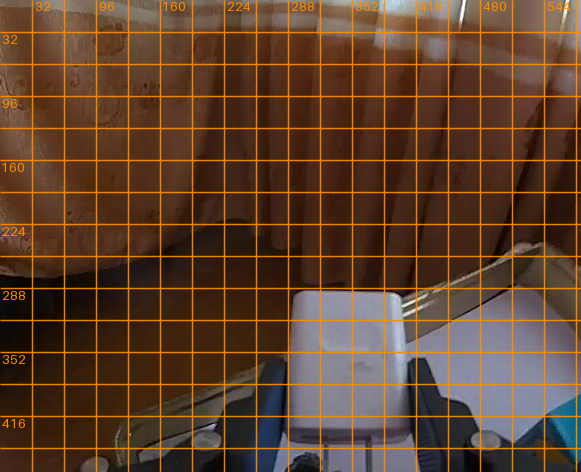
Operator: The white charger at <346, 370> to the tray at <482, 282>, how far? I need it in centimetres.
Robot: 15.6
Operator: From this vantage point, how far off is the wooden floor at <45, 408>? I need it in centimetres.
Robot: 80.8
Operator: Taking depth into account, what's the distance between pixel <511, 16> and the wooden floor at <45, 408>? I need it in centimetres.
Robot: 127.8
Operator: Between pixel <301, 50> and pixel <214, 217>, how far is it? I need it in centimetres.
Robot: 62.9
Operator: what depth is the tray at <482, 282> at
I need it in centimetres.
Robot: 21.9
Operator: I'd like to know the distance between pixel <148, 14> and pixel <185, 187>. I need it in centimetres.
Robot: 49.5
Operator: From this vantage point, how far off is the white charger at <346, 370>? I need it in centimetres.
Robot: 10.4
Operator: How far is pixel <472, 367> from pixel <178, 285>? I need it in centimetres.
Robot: 106.6
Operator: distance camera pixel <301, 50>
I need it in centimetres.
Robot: 79.0
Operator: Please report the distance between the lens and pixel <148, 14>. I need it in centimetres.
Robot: 76.7
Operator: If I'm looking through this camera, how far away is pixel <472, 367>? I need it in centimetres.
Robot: 20.0
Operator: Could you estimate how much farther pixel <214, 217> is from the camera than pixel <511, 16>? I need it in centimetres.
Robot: 87.1
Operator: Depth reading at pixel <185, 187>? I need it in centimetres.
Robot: 106.9
